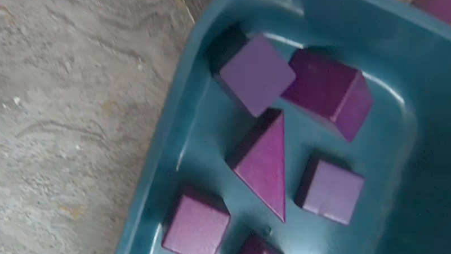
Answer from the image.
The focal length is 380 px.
Does the width of the small purple brick @ (257, 74) exceed 0.01 m? Yes or no?
yes
